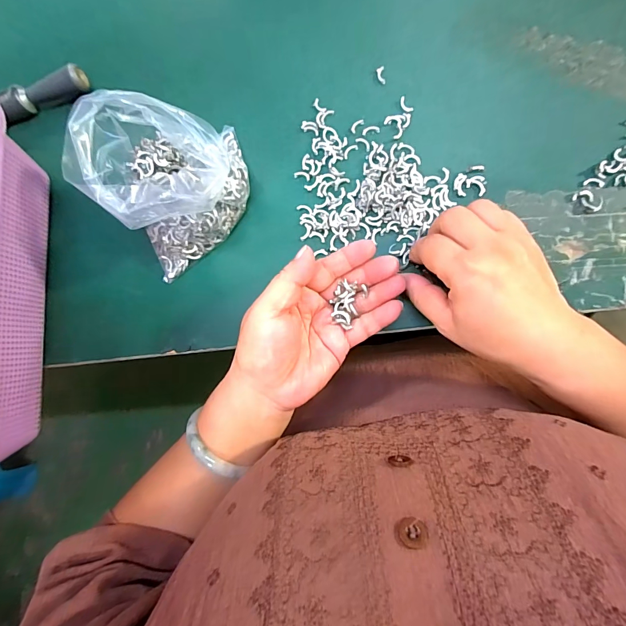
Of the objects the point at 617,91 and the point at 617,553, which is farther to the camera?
the point at 617,91

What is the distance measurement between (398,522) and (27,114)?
452 mm

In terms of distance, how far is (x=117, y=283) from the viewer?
0.322 meters

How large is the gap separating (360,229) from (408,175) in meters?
0.058

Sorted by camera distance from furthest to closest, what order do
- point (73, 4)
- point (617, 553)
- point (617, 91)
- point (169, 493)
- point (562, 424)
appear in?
point (73, 4) > point (617, 91) > point (169, 493) > point (562, 424) > point (617, 553)

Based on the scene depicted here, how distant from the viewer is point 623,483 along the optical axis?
0.168m

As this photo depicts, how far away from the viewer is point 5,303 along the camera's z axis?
0.268 meters

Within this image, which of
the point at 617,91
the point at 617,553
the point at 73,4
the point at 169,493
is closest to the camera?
the point at 617,553

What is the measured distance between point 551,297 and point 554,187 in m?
0.114

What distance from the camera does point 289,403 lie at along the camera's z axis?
247 mm

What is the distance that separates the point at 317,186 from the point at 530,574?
0.280 m

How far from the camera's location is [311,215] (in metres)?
0.304

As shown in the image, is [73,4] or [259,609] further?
[73,4]

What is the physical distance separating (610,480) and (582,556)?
41 millimetres

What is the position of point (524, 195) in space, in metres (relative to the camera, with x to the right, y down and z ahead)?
(0.167, -0.093, 0.286)

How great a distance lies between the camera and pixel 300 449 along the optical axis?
0.217m

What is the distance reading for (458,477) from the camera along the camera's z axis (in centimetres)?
18.5

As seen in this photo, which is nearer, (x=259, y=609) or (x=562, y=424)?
(x=259, y=609)

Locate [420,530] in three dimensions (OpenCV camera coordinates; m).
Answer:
(0.049, 0.100, 0.167)

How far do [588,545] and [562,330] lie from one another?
116 millimetres

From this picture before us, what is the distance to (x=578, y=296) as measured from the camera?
27.6cm

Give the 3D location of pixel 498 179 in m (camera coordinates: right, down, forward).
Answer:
(0.148, -0.106, 0.289)

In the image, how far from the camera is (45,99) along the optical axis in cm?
34.3
